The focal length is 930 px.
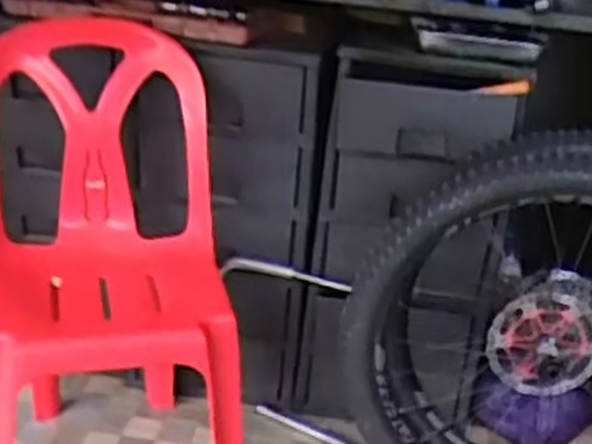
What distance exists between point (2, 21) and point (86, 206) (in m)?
0.404

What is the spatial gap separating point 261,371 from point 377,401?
361 millimetres

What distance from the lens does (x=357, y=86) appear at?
1.579m

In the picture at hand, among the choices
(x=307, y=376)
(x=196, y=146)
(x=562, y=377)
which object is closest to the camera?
(x=562, y=377)

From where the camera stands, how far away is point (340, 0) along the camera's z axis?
5.420 ft

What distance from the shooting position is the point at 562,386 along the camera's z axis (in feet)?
5.216

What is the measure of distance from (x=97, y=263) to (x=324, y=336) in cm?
48.8

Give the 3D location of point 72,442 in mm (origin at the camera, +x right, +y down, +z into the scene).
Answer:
(-436, 430, 1828)

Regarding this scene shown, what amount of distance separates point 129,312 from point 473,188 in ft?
1.900

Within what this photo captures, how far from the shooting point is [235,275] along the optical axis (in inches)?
66.69

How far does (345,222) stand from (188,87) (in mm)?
390

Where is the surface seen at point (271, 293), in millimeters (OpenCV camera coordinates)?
(-45, 135, 1744)

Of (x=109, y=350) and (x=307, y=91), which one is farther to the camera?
(x=307, y=91)

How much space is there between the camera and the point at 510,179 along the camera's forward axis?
1.406 m

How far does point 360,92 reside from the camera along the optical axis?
158.9 cm

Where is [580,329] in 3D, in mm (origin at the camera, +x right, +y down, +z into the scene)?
(483, 182, 1549)

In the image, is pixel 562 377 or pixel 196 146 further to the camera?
pixel 196 146

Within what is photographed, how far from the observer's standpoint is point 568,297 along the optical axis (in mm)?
1557

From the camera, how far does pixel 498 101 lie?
1.592 meters

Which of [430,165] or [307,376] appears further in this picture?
[307,376]

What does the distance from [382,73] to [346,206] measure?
0.970 ft

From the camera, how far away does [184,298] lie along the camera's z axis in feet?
4.997

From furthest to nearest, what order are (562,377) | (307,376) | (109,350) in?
(307,376) > (562,377) > (109,350)
